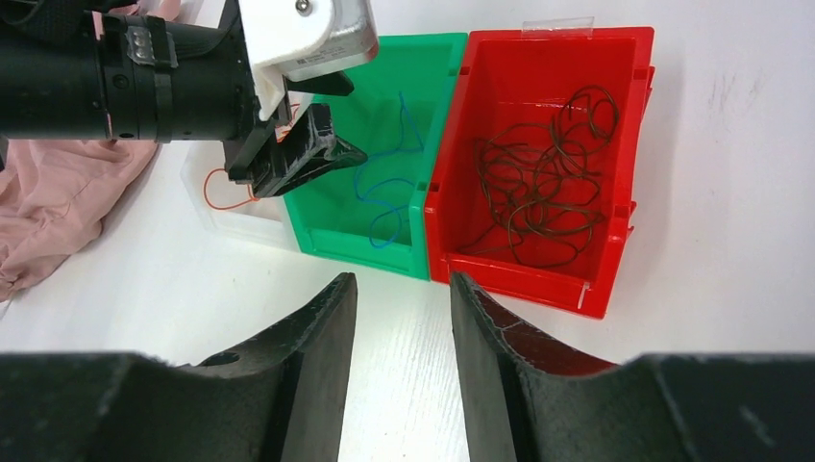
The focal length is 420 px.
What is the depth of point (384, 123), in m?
0.40
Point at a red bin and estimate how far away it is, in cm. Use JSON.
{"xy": [533, 236], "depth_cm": 31.6}
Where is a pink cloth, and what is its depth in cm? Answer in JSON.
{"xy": [66, 178], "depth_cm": 47.9}
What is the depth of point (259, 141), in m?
0.21
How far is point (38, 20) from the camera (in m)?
0.16
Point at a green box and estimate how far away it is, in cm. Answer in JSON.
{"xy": [414, 66], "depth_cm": 34.2}
